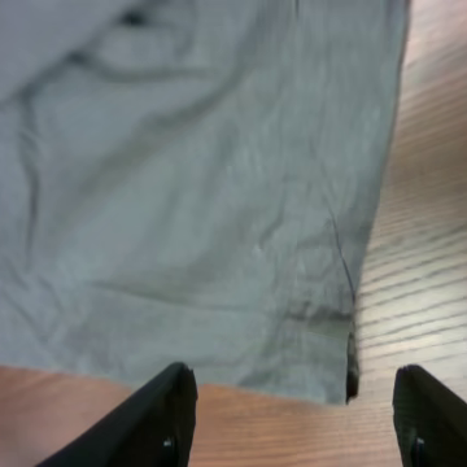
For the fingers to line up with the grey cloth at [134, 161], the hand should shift 10.7 centimeters to the left.
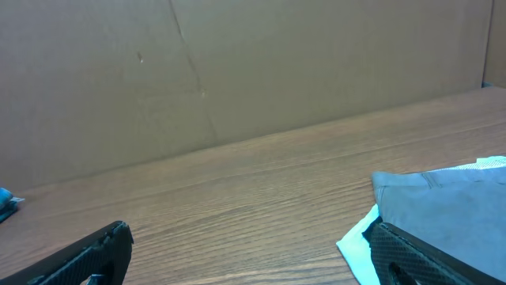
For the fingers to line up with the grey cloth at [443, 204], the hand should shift 23.6 centimeters to the right.
